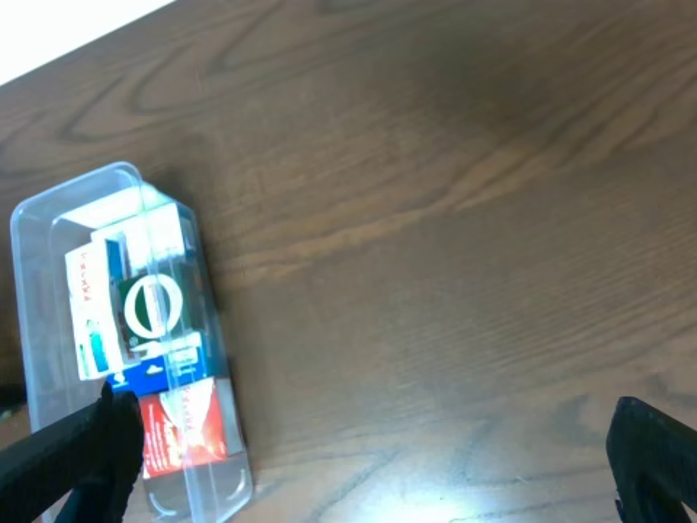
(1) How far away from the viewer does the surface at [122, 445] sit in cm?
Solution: 9.1 cm
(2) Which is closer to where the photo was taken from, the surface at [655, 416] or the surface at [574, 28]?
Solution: the surface at [655, 416]
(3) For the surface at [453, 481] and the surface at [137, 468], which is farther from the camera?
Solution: the surface at [453, 481]
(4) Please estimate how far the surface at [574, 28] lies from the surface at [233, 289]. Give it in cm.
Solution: 40.2 cm
